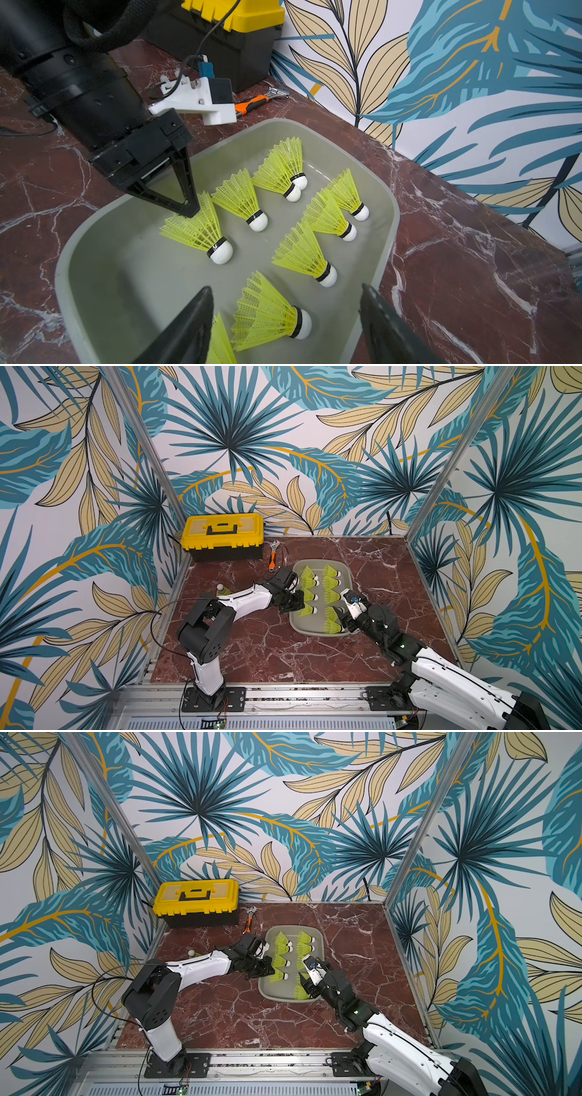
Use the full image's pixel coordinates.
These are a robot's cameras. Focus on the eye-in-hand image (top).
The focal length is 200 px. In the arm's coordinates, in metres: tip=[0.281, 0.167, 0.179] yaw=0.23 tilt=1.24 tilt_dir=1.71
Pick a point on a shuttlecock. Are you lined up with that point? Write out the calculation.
Shuttlecock: at (271, 312)
Spot straight below the gripper: (252, 340)
Offset right in the image ≈ 0.014 m
Offset up in the image ≈ 0.021 m
Image right, in the arm's axes = (cos(yaw), sin(yaw)) = (cos(0.23), sin(0.23)) = (0.974, 0.228)
Image up, in the arm's axes = (-sin(yaw), cos(yaw)) = (-0.228, 0.974)
Move = offset right * image right + offset up * image up = 0.014 * (0.974, 0.228) + 0.021 * (-0.228, 0.974) = (0.009, 0.024) m
Goal = tip + move = (0.281, 0.167) + (0.009, 0.024) = (0.290, 0.191) m
Length of the move = sqrt(0.009^2 + 0.024^2) = 0.026 m
Lined up (within 0.02 m)? 0.026 >= 0.02, so no
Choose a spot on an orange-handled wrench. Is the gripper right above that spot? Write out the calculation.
Orange-handled wrench: at (253, 102)
Spot straight below the gripper: (252, 340)
Offset right in the image ≈ -0.047 m
Offset up in the image ≈ 0.413 m
Image right, in the arm's axes = (cos(yaw), sin(yaw)) = (cos(0.23), sin(0.23)) = (0.974, 0.228)
Image up, in the arm's axes = (-sin(yaw), cos(yaw)) = (-0.228, 0.974)
Move = offset right * image right + offset up * image up = -0.047 * (0.974, 0.228) + 0.413 * (-0.228, 0.974) = (-0.140, 0.392) m
Goal = tip + move = (0.281, 0.167) + (-0.140, 0.392) = (0.141, 0.559) m
Length of the move = sqrt((-0.140)^2 + 0.392^2) = 0.416 m
Lined up (within 0.02 m)? 0.416 >= 0.02, so no
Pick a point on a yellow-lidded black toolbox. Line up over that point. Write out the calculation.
Yellow-lidded black toolbox: at (238, 18)
Spot straight below the gripper: (252, 340)
Offset right in the image ≈ -0.093 m
Offset up in the image ≈ 0.428 m
Image right, in the arm's axes = (cos(yaw), sin(yaw)) = (cos(0.23), sin(0.23)) = (0.974, 0.228)
Image up, in the arm's axes = (-sin(yaw), cos(yaw)) = (-0.228, 0.974)
Move = offset right * image right + offset up * image up = -0.093 * (0.974, 0.228) + 0.428 * (-0.228, 0.974) = (-0.188, 0.396) m
Goal = tip + move = (0.281, 0.167) + (-0.188, 0.396) = (0.093, 0.563) m
Length of the move = sqrt((-0.188)^2 + 0.396^2) = 0.438 m
Lined up before the move (within 0.02 m)? 0.438 >= 0.02, so no
